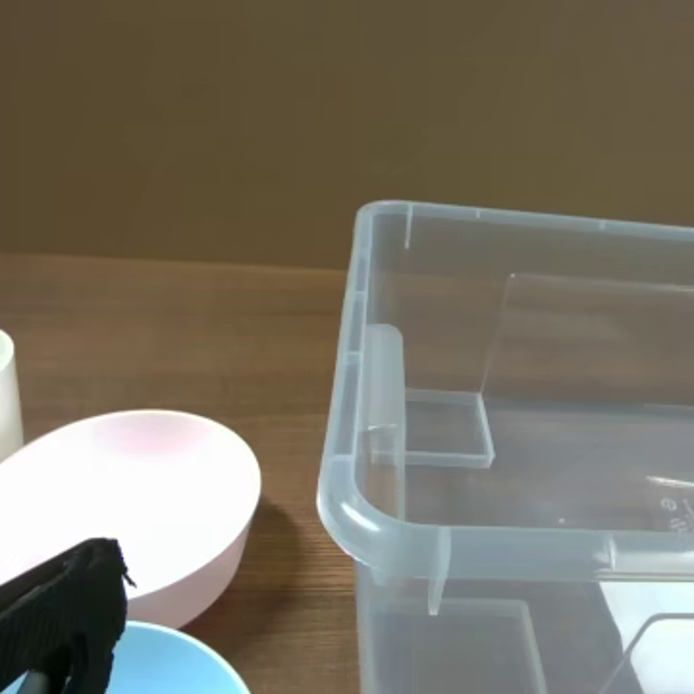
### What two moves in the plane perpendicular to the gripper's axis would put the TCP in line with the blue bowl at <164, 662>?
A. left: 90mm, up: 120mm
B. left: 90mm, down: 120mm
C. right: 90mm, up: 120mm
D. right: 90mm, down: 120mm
B

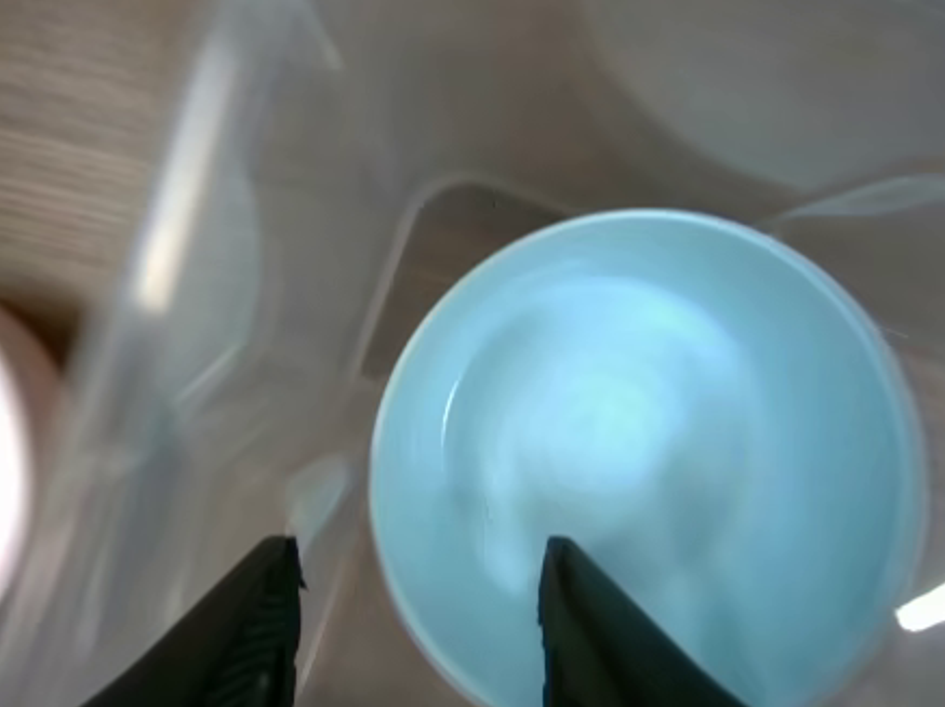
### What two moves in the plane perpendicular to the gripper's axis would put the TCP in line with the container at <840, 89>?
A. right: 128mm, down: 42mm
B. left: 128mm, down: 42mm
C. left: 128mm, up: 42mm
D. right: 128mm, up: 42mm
D

